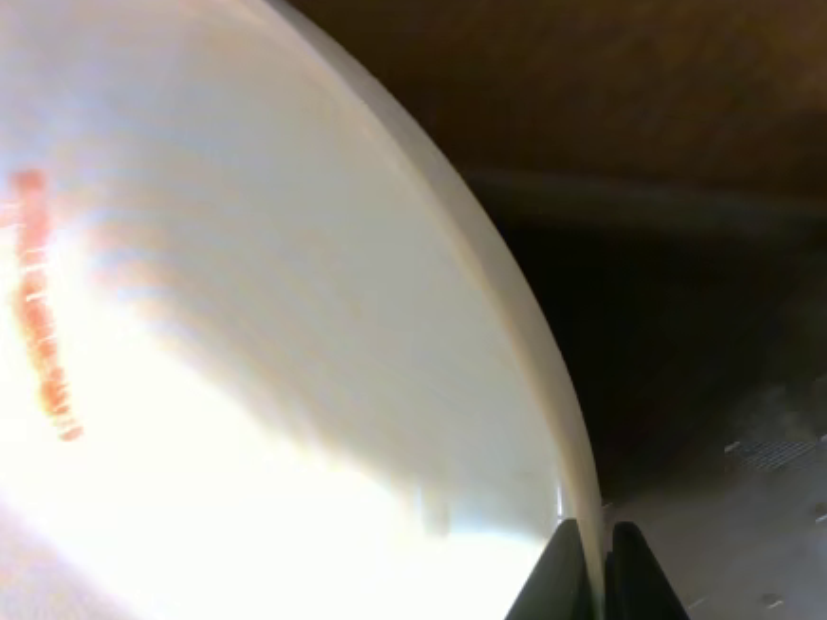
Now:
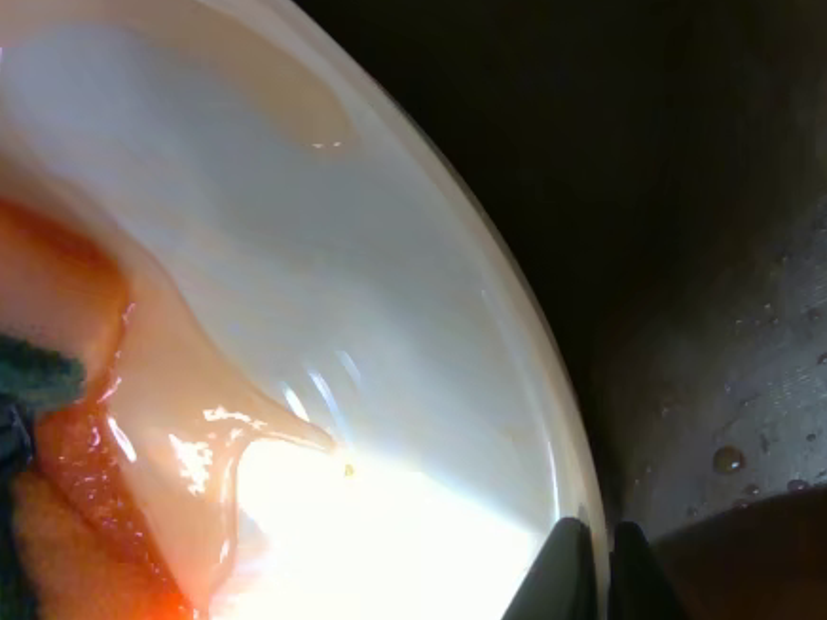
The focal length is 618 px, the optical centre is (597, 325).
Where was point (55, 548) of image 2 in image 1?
out of view
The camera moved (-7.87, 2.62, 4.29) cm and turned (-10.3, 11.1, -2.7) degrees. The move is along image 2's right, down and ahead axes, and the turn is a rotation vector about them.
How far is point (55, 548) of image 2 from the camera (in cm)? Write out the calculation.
In image 1: out of view, so can't triangulate
Estimated depth ~ 11.2 cm
